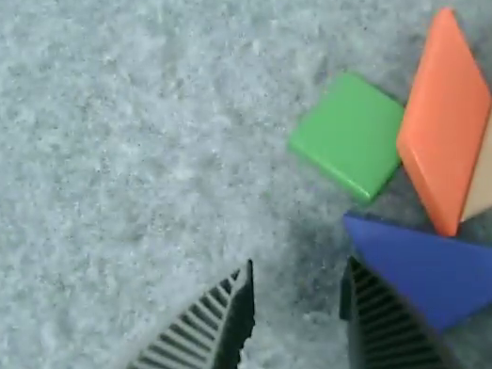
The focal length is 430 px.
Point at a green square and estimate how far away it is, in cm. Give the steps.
Location: (352, 136)
Opposite edges: (316, 103), (399, 164)
Size in pixels = sqrt((399 - 316)^2 + (164 - 103)^2) = 103 px
Real size: about 3.2 cm
Distance from the camera = focal length * real size / size in pixels = 430 * 3.2 / 103 = 13.4 cm
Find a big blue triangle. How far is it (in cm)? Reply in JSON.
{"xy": [441, 272], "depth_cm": 12.2}
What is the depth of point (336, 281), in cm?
13.9
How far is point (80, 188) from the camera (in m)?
0.167
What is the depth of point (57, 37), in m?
0.182
